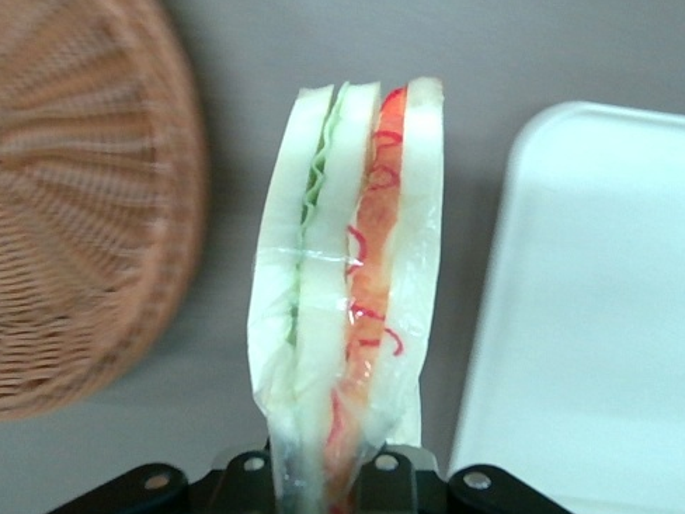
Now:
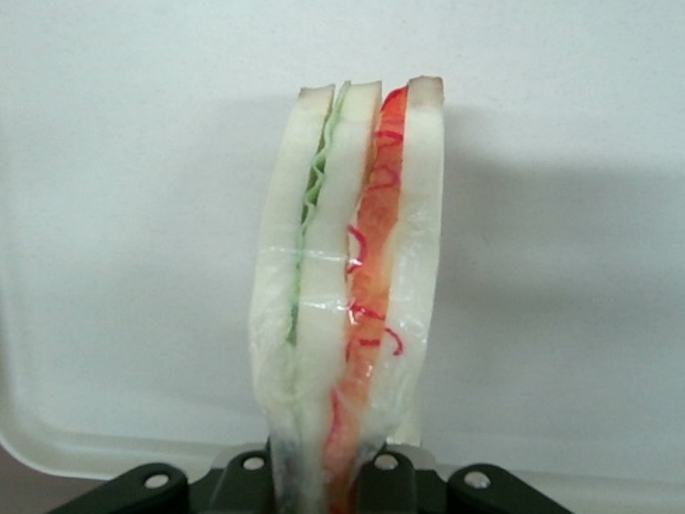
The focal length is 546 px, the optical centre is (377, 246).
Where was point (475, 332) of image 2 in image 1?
out of view
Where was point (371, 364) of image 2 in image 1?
moved
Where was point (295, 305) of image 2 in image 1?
moved
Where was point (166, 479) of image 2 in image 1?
on the gripper
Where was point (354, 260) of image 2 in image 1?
moved
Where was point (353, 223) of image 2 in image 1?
moved
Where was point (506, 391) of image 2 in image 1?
out of view
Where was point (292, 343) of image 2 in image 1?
moved
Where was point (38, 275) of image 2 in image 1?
[511, 369]
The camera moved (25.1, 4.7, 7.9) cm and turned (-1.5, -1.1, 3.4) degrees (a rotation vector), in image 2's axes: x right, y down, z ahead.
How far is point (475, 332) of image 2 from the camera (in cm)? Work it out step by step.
Same point in image 1: out of view, so can't triangulate
Depth by eye ≈ 25.2 cm
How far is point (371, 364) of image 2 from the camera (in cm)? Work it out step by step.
Same point in image 1: it moved, so can't triangulate
Depth by eye ≈ 12.5 cm
